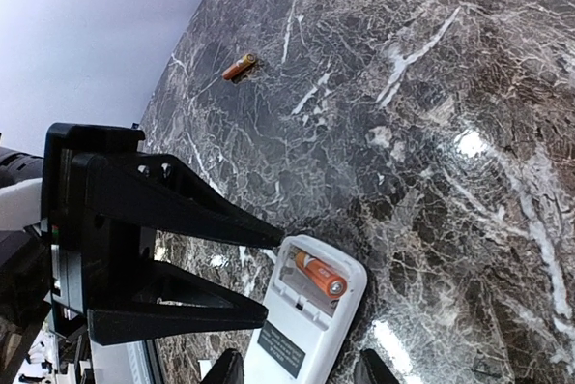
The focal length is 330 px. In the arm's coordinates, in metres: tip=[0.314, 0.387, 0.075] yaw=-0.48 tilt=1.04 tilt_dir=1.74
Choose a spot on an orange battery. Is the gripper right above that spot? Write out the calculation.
Orange battery: at (329, 281)
Where the gripper would land: (400, 340)
Gap right in the picture: about -0.027 m
Gap up in the picture: about 0.028 m
Picture right, in the arm's axes = (cos(yaw), sin(yaw)) = (cos(-0.48), sin(-0.48)) = (0.887, -0.462)
Picture up, in the arm's axes = (-sin(yaw), cos(yaw)) = (0.462, 0.887)
Move = gap right * picture right + gap up * picture up = -0.027 * (0.887, -0.462) + 0.028 * (0.462, 0.887) = (-0.011, 0.037) m
Target = tip + move = (0.314, 0.387) + (-0.011, 0.037) = (0.303, 0.424) m
Length of the move = sqrt((-0.011)^2 + 0.037^2) = 0.039 m
Lined up (within 0.02 m)? 0.039 >= 0.02, so no
